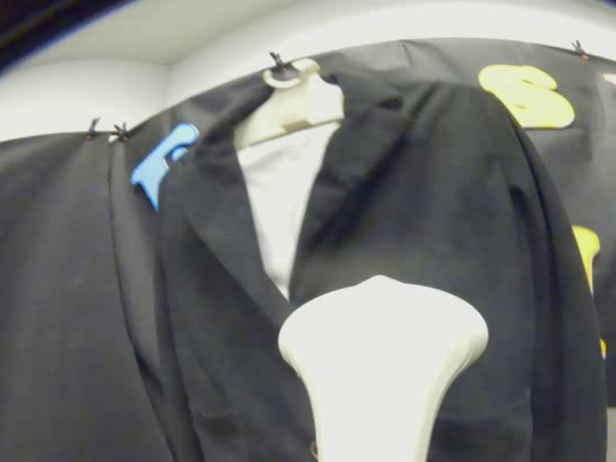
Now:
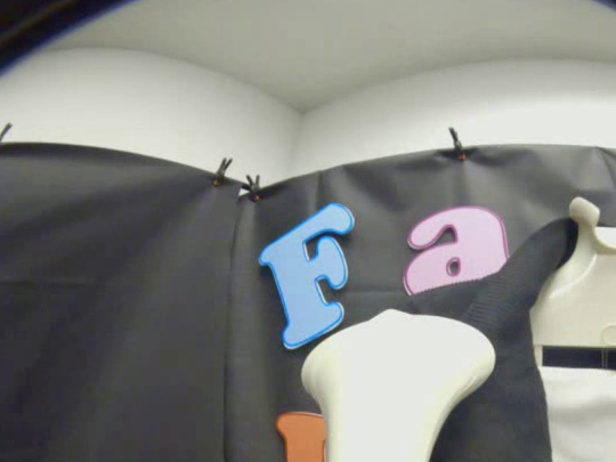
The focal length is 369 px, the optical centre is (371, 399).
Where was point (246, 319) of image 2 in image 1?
[128, 226]
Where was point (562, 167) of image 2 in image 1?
[364, 57]
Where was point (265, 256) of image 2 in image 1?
[135, 176]
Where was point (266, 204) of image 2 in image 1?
[132, 141]
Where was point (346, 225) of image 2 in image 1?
[192, 136]
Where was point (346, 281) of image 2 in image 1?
hidden
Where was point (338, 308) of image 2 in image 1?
hidden
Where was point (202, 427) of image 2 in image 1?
[106, 318]
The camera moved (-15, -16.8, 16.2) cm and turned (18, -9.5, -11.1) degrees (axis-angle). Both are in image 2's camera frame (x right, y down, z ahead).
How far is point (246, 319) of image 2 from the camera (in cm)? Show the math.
Match in image 1: (128, 226)
Lens distortion: too large to triangulate
Depth by eye ≈ 81.7 cm
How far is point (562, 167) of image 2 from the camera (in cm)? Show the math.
Match in image 1: (364, 57)
Lens distortion: too large to triangulate
Depth by eye ≈ 53.2 cm
